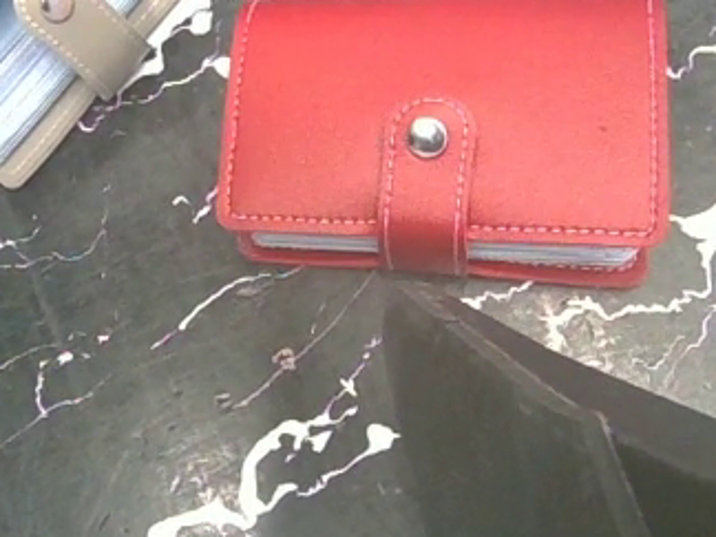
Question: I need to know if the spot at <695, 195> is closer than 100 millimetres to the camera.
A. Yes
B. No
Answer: B. No

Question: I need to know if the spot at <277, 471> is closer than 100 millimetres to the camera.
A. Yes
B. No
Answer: B. No

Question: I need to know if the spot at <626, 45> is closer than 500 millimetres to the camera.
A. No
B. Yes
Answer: B. Yes

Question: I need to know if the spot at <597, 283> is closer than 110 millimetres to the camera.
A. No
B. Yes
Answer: A. No

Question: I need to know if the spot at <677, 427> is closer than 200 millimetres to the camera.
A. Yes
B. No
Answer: A. Yes

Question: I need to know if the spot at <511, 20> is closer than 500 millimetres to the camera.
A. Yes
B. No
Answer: A. Yes

